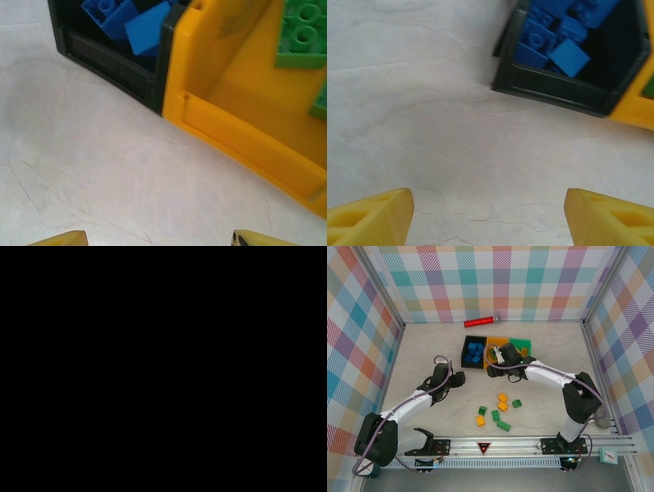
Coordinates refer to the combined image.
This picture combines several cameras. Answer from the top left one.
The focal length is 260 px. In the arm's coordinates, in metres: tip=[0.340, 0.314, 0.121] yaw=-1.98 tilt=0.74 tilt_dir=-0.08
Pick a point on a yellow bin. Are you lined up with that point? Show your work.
Yellow bin: pixel (243, 143)
Going straight down, the gripper lands at: (200, 225)
Gap right in the picture ≈ 0.035 m
Gap up in the picture ≈ 0.051 m
Picture right, in the arm's axes = (cos(yaw), sin(yaw)) = (cos(-1.98), sin(-1.98)) = (-0.398, -0.917)
Picture up, in the arm's axes = (-sin(yaw), cos(yaw)) = (0.917, -0.398)
Move = gap right × picture right + gap up × picture up = 0.035 × (-0.398, -0.917) + 0.051 × (0.917, -0.398) = (0.033, -0.052) m
New position = tip + move = (0.340, 0.314) + (0.033, -0.052) = (0.373, 0.262) m
Length of the move = √(0.033² + (-0.052)²) = 0.062 m
Lined up (within 0.02 m)? 0.062 ≥ 0.02, so no
